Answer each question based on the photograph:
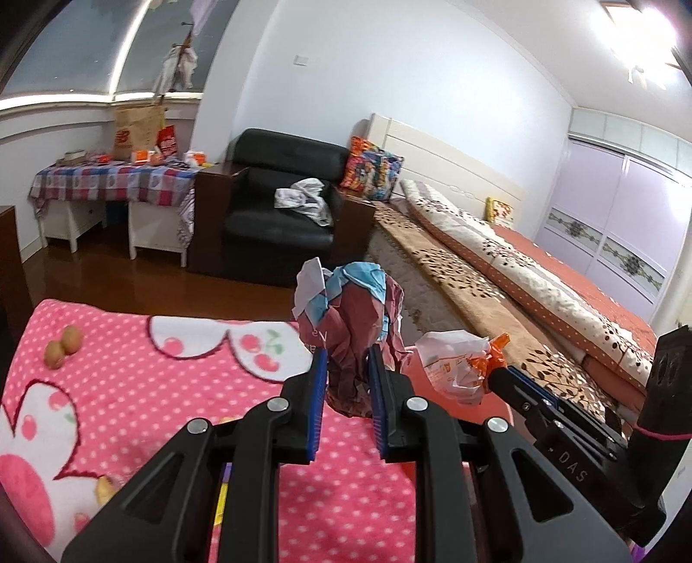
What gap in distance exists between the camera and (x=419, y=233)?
123.7 centimetres

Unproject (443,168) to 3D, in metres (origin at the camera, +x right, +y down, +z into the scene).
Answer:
(0.761, -0.917, 1.855)

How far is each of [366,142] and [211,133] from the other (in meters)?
1.057

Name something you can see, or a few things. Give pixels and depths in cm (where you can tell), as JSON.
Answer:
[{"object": "checked-cloth table", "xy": [113, 182]}, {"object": "pink dotted blanket", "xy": [152, 390], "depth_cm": 23.0}, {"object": "black armchair", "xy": [281, 208], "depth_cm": 137.3}]

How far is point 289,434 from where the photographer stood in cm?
7.0

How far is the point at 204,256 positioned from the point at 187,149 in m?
1.004

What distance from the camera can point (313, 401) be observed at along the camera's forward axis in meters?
0.083

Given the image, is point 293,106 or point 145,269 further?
point 293,106

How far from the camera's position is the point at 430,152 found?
5.819 ft

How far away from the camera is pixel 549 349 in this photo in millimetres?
563

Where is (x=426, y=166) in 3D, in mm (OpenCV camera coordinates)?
(603, -899, 1819)

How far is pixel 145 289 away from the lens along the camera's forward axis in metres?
1.033

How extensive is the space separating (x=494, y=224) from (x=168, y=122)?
269.8 centimetres

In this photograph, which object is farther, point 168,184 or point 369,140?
point 369,140

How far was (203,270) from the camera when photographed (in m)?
1.257

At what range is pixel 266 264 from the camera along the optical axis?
1305 mm

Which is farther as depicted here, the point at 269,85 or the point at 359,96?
the point at 359,96

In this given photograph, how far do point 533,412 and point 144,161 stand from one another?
175.7cm
